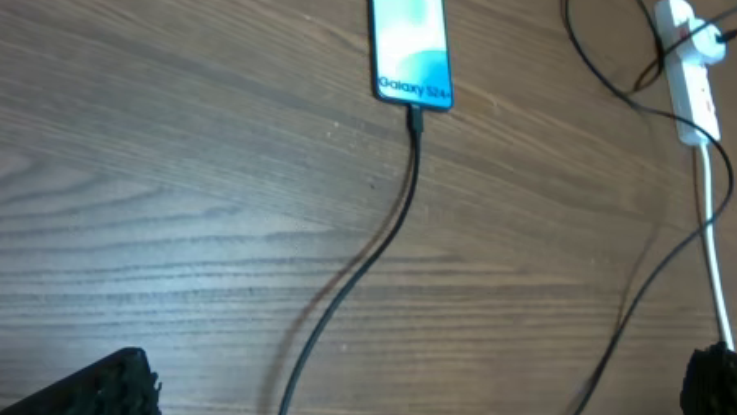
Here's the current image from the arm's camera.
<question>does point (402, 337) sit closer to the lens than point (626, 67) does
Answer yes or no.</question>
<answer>Yes</answer>
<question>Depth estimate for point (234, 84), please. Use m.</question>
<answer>0.373 meters</answer>
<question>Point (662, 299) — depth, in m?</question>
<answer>0.544 meters</answer>
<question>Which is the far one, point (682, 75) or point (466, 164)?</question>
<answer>Point (682, 75)</answer>
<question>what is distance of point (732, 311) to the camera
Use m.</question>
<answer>0.602 meters</answer>
